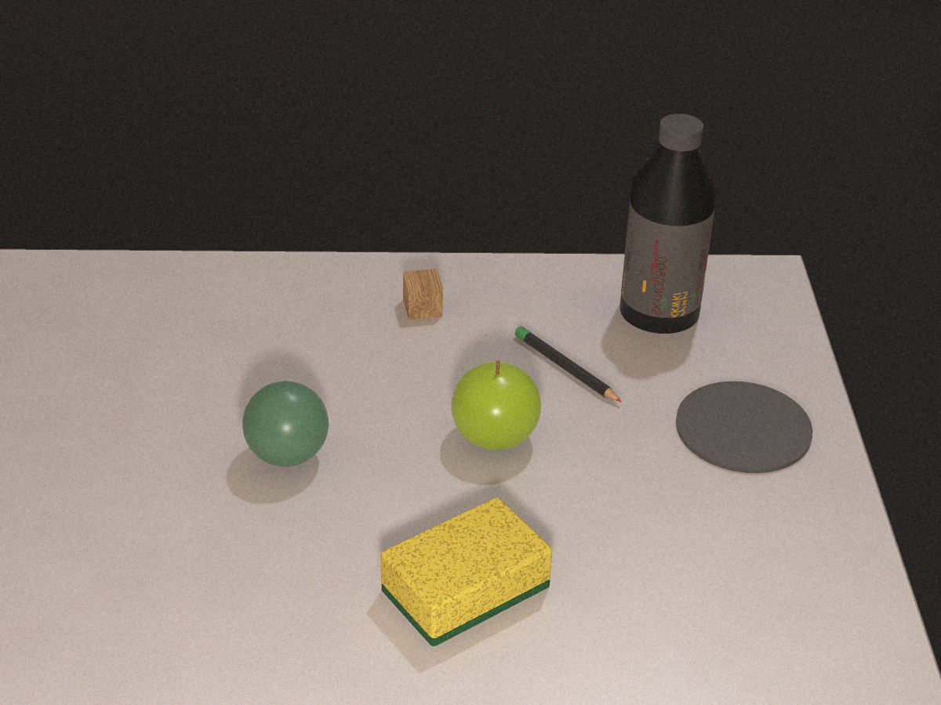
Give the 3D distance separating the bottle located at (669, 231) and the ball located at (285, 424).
about 311 mm
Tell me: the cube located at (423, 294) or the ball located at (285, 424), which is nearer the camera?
the ball
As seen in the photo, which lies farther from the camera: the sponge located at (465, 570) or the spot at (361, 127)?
the spot at (361, 127)
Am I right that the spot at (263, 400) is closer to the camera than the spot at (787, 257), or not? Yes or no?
yes
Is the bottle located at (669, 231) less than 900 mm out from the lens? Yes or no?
no
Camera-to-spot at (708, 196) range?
about 1104 mm
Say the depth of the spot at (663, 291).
about 1141 mm
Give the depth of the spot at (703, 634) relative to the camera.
about 929 mm
